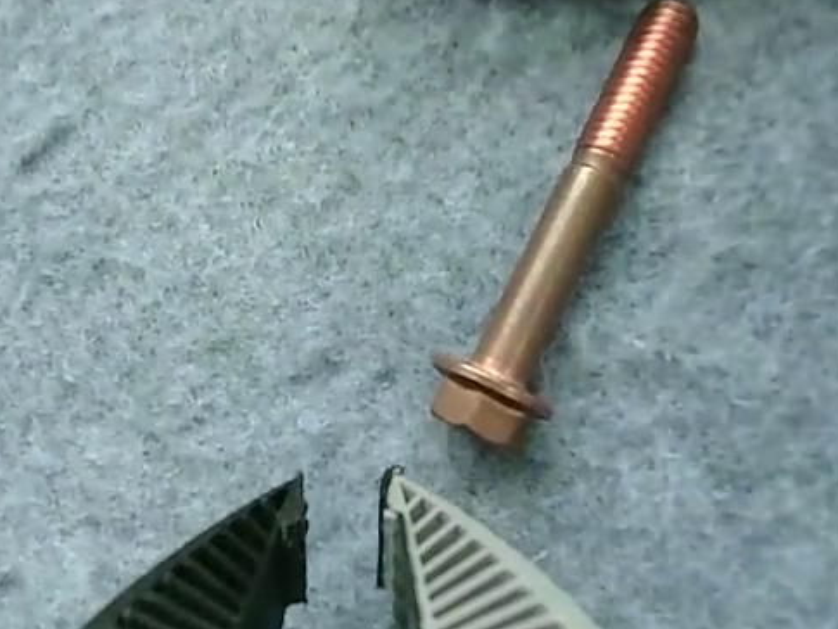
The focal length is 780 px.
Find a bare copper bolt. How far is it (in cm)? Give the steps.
Position in the image: (560, 251)
Endpoints: (473, 431), (641, 13)
Size in pixels = sqrt((641 - 473)**2 + (431 - 13)**2) = 450 px
Real size ~ 7.2 cm
Distance = focal length * real size / size in pixels = 780 * 7.2 / 450 = 12.5 cm
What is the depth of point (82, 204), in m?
0.156
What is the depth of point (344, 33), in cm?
14.1
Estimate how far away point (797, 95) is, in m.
0.121
